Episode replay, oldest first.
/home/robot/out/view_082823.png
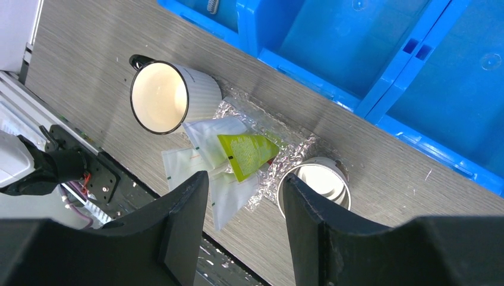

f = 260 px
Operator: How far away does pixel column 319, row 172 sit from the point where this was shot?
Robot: I'd say 339 mm.
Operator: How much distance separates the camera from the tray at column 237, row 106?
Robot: Looks like 303 mm.
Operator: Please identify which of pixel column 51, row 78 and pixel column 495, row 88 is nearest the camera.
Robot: It looks like pixel column 495, row 88 is nearer.
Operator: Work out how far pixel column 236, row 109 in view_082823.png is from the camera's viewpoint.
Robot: It's 296 mm away.
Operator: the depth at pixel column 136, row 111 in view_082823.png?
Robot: It's about 328 mm away.
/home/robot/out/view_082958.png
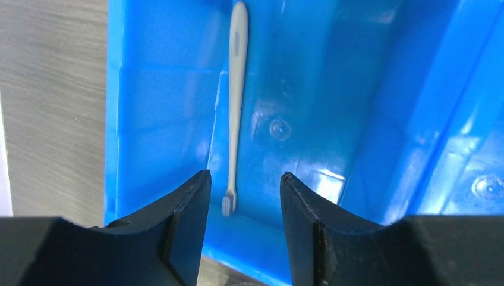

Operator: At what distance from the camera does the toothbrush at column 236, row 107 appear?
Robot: It's 221 mm away.
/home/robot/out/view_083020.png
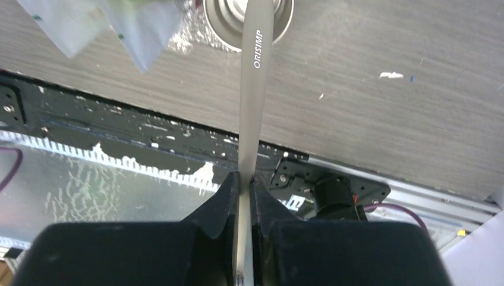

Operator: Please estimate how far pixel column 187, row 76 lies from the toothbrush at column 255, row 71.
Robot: Looks like 263 mm.
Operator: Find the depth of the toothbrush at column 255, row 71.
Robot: Its depth is about 110 mm.
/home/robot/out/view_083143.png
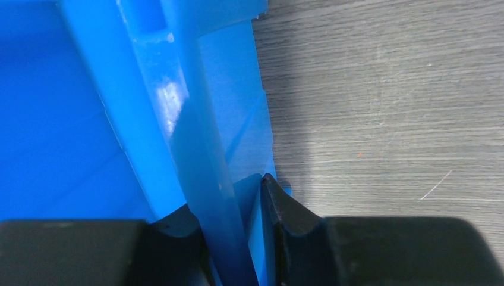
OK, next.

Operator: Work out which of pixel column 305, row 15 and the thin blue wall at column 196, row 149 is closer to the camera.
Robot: Should be the thin blue wall at column 196, row 149.
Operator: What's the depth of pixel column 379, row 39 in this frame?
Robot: Approximately 134 mm.
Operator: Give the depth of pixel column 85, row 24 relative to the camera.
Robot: Looks like 186 mm.
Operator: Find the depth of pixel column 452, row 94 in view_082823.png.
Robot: Roughly 286 mm.
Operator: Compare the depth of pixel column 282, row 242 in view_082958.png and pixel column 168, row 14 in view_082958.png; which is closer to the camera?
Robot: Pretty sure it's pixel column 168, row 14 in view_082958.png.
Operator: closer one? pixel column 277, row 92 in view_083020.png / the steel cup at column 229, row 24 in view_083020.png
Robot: Pretty sure it's the steel cup at column 229, row 24 in view_083020.png.
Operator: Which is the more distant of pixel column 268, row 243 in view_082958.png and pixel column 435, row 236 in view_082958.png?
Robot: Pixel column 268, row 243 in view_082958.png is the more distant one.
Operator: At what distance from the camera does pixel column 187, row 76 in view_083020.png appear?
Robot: Maybe 351 mm.
